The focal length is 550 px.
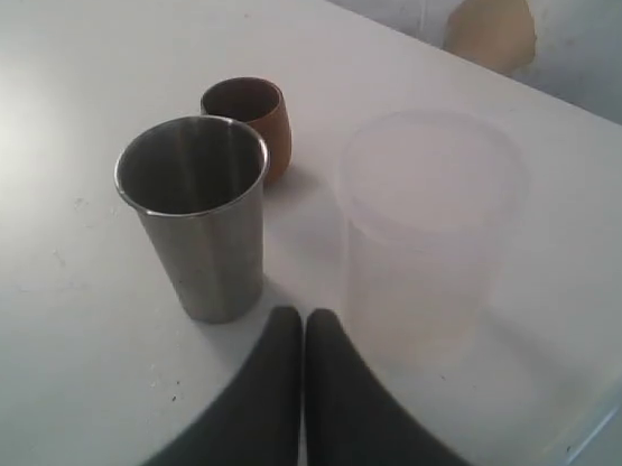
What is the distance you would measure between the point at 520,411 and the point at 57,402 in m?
0.277

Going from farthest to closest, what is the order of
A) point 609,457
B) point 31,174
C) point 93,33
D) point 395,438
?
point 93,33 > point 31,174 > point 609,457 > point 395,438

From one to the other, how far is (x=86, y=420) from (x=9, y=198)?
0.230 metres

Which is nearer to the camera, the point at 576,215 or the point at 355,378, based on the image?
the point at 355,378

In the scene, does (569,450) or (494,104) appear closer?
(569,450)

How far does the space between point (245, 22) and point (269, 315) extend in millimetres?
427

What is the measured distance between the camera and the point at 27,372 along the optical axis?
1.168ft

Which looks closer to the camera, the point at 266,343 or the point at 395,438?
the point at 395,438

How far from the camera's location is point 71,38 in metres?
0.653

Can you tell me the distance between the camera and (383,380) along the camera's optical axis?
344mm

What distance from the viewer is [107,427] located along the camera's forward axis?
33.0cm

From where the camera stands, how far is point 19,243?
0.431 metres

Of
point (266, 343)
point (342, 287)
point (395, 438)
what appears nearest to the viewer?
point (395, 438)

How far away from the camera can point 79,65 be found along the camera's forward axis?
24.04 inches

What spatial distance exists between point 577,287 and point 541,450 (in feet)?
0.410

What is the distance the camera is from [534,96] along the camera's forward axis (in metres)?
0.542

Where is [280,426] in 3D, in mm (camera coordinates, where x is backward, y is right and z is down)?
(-75, -4, 26)

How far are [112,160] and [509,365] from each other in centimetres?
36.8

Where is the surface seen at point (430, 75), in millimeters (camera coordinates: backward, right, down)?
(-575, 124, -163)

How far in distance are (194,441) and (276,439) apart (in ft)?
0.034

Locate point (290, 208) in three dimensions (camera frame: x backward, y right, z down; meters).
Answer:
(-0.448, -0.016, -0.020)

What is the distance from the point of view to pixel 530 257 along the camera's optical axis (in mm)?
407

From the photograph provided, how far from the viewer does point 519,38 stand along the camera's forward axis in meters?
0.585
